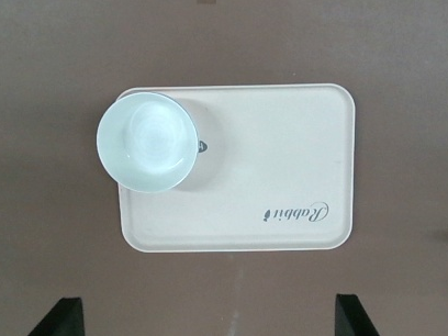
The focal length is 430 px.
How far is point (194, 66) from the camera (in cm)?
53.8
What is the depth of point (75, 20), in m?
0.531
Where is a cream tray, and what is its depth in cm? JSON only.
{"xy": [257, 193], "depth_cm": 56.5}
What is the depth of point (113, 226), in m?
0.578
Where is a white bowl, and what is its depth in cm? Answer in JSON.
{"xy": [148, 140], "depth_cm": 53.6}
